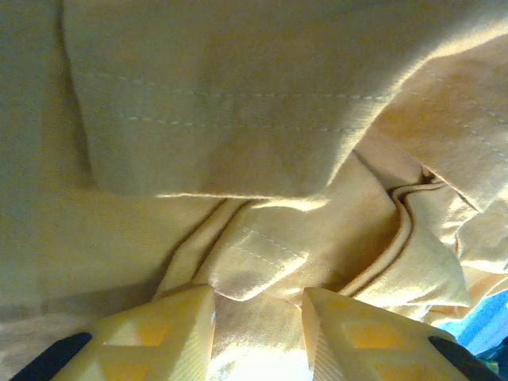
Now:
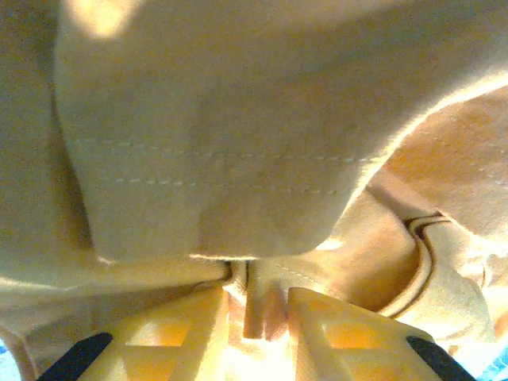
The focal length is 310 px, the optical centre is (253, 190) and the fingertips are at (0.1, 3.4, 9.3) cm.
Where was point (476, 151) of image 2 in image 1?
[461, 109]
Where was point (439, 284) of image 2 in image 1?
[418, 243]
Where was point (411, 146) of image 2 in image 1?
[401, 107]
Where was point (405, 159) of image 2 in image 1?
[395, 120]
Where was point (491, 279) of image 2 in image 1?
[463, 251]
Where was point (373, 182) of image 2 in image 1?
[361, 147]
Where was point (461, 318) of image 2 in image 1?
[439, 276]
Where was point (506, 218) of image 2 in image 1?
[487, 173]
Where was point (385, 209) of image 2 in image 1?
[368, 174]
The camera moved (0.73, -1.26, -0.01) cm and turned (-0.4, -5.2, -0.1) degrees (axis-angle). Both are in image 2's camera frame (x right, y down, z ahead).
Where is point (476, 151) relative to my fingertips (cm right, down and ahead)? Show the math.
Match in image 1: (461, 109)
Lens distortion: small
Corrected for the turn = (461, 109) rotated by (0.4, 5.2, 0.1) degrees = (505, 101)
Parallax in y = 101 - 151 = -50 px
Pixels from centre = 101 - 190 = -89 px
Depth = (focal length * move down - pixels from centre * move ahead) / parallax = (310 * (-1.26) - (-89) * (-0.01)) / (-50) = (-390.6 - 0.89) / (-50) = -391.49 / (-50) = 7.8 cm
Right of the camera = (x - centre x) * depth / focal length = (476 - 253) * 7.8 / 310 = 5.6 cm
Down from the camera = (y - centre y) * depth / focal length = (151 - 190) * 7.8 / 310 = -1.0 cm
Offset = (right, down, depth) - fingertips = (5.6, -1.0, 7.8) - (0.1, 3.4, 9.3) = (5.5, -4.4, -1.5) cm
Is that point where the fingertips would close? no
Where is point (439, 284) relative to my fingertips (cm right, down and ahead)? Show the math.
Match in image 1: (418, 243)
Lens distortion: small
Corrected for the turn = (418, 243) rotated by (0.4, 5.2, 0.1) degrees = (456, 244)
Parallax in y = 244 - 284 = -40 px
Pixels from centre = 244 - 190 = 54 px
Depth = (focal length * move down - pixels from centre * move ahead) / parallax = (310 * (-1.26) - 54 * (-0.01)) / (-40) = (-390.6 - (-0.54)) / (-40) = -390.06 / (-40) = 9.8 cm
Right of the camera = (x - centre x) * depth / focal length = (439 - 253) * 9.8 / 310 = 5.9 cm
Down from the camera = (y - centre y) * depth / focal length = (284 - 190) * 9.8 / 310 = 3.0 cm
Offset = (right, down, depth) - fingertips = (5.9, 3.0, 9.8) - (0.1, 3.4, 9.3) = (5.8, -0.4, 0.5) cm
Is that point where the fingertips would close? no
